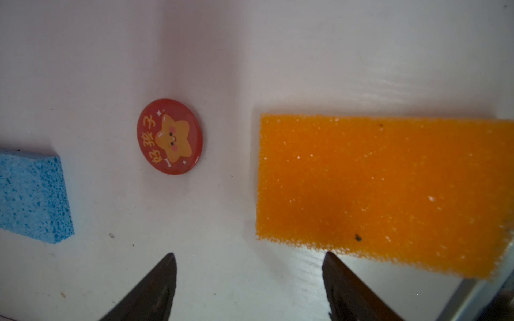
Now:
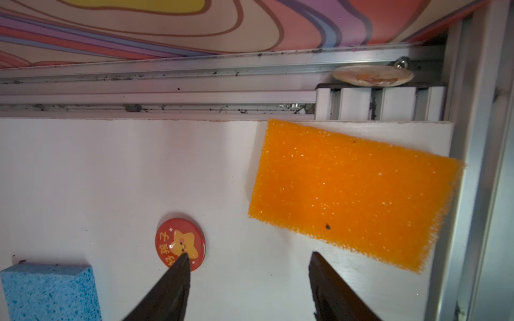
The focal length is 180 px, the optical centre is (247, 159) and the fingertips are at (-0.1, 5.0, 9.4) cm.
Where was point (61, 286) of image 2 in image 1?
[19, 171]
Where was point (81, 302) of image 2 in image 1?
[44, 193]
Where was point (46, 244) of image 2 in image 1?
[7, 123]
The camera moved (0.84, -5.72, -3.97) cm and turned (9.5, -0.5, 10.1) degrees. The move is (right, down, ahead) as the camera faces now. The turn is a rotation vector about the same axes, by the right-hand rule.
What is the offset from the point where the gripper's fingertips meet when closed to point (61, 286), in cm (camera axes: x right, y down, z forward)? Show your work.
In image 1: (19, 171)
Lens distortion: small, but non-square pixels can throw off triangulation
Depth ≈ 18.9 cm
Right of the camera ≈ -19.5 cm
Down from the camera ≈ 12.5 cm
Offset = (right, down, depth) - fingertips = (-19.5, 12.5, 18.9) - (-0.1, 5.0, 9.4) = (-19.4, 7.5, 9.5) cm
Between the fingers? no
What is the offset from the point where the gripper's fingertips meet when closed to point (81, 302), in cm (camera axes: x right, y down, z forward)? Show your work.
In image 1: (44, 193)
Lens distortion: small, but non-square pixels can throw off triangulation
Depth ≈ 18.6 cm
Right of the camera ≈ -17.2 cm
Down from the camera ≈ 13.9 cm
Offset = (right, down, depth) - fingertips = (-17.2, 13.9, 18.6) - (-0.1, 5.0, 9.4) = (-17.1, 8.9, 9.2) cm
Between the fingers? no
